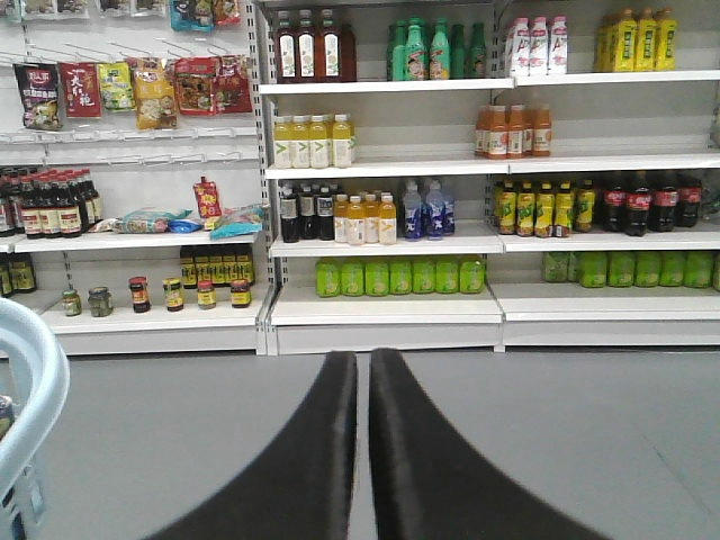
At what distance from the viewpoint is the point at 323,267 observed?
222.0 cm

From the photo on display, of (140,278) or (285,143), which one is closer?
(285,143)

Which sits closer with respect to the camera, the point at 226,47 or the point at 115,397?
the point at 115,397

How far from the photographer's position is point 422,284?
2.234 meters

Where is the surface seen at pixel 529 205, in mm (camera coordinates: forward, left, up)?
(2100, -649, 174)

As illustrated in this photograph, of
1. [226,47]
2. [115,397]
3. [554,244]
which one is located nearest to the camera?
[115,397]

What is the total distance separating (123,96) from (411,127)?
3.749ft

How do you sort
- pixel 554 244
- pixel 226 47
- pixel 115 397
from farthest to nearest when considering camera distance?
1. pixel 226 47
2. pixel 554 244
3. pixel 115 397

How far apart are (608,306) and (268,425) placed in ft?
4.348

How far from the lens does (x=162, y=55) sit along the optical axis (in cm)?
220.4

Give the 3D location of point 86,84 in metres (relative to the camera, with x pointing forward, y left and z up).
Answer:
(2.201, 1.060, 0.653)

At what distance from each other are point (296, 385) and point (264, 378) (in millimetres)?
132

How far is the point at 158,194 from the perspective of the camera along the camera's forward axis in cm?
235.0

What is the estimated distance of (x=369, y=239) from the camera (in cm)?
211.0

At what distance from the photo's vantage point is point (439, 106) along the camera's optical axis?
2.202 m

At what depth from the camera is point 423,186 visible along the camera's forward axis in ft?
7.249

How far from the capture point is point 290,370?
205.2 centimetres

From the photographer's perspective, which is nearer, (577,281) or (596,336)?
(596,336)

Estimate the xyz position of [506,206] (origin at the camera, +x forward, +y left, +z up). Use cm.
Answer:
(213.6, -57.5, 17.3)

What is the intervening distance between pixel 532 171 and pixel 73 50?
1820 mm

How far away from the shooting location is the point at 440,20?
200.4 cm

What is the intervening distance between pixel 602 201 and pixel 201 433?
1688 millimetres

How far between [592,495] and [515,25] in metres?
1.516
